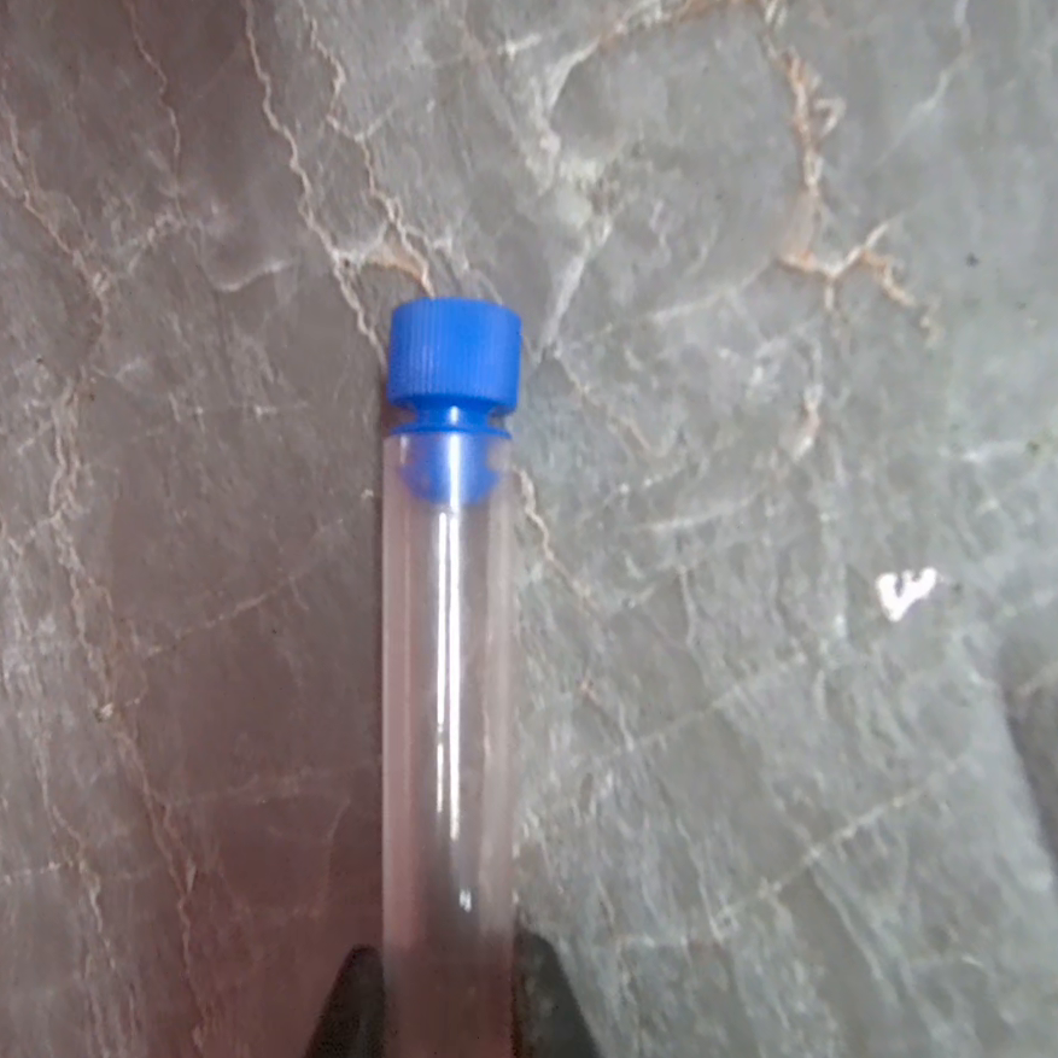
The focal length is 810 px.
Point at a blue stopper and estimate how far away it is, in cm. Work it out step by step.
Position in the image: (454, 350)
Edge pixels: (388, 356), (520, 368)
Span in the image = sqrt((520 - 388)**2 + (368 - 356)**2) = 133 px
True span ~ 1.6 cm
Distance from the camera = focal length * true span / span in the image = 810 * 1.6 / 133 = 9.7 cm
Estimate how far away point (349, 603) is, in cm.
11.2
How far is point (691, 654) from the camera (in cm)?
9.4
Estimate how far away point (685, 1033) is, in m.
0.094
